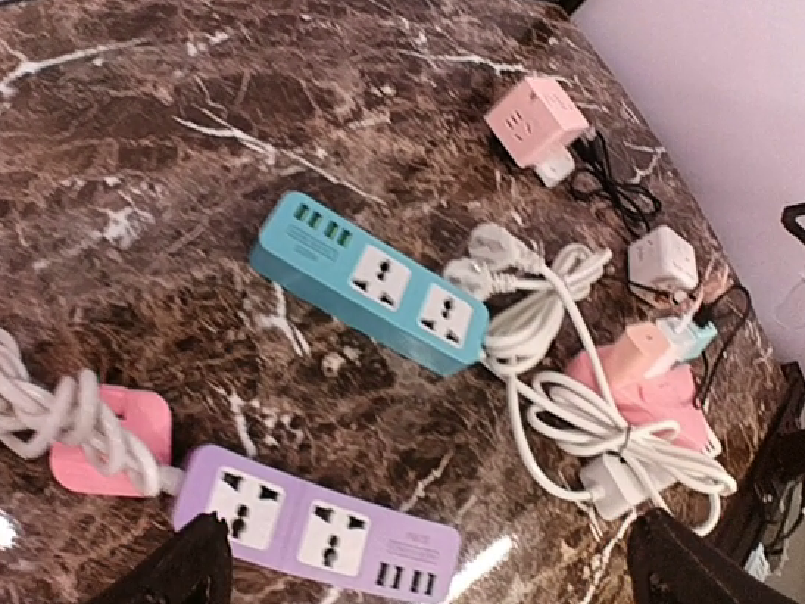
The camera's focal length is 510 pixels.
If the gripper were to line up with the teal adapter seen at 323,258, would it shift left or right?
left
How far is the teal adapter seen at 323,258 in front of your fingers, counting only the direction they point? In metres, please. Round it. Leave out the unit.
0.22
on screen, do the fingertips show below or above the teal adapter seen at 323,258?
below
